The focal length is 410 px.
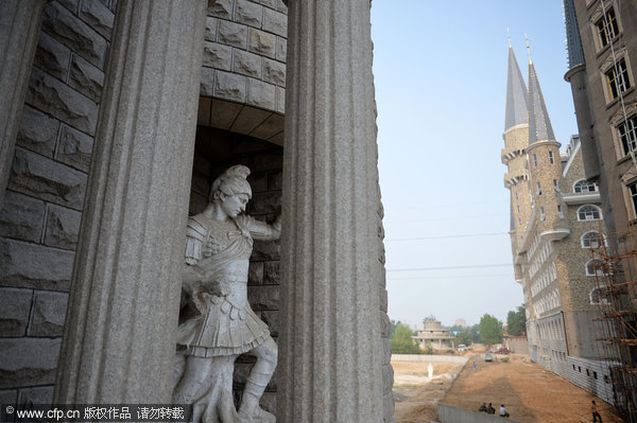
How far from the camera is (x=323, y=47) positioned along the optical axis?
3.05m

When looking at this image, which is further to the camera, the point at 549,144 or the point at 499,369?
the point at 499,369

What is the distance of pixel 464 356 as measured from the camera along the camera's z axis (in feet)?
223

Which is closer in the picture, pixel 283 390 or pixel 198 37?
pixel 283 390

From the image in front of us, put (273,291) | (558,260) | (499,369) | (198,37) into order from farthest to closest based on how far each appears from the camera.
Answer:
(499,369) → (558,260) → (273,291) → (198,37)

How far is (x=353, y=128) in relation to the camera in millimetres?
2900

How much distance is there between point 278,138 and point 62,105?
9.70 feet

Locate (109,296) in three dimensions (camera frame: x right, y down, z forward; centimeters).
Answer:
(-115, 47, 225)

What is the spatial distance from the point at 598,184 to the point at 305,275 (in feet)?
80.1

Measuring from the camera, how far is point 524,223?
194ft

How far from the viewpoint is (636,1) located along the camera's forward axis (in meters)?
16.8

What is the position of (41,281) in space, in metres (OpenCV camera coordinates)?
(-2.39, 0.61, 3.51)

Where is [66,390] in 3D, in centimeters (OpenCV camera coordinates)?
(-132, 94, 212)

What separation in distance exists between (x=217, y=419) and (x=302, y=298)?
6.71 feet

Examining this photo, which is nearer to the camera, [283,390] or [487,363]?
[283,390]

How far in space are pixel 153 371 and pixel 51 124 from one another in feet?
8.80

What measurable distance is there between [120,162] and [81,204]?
1.78 m

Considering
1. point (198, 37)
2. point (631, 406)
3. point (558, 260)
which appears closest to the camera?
point (198, 37)

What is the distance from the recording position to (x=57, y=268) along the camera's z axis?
3.64m

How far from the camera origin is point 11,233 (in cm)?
335

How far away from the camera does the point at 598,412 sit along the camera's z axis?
19.6 metres

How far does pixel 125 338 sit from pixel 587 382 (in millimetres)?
31294

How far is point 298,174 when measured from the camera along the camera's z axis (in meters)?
2.81
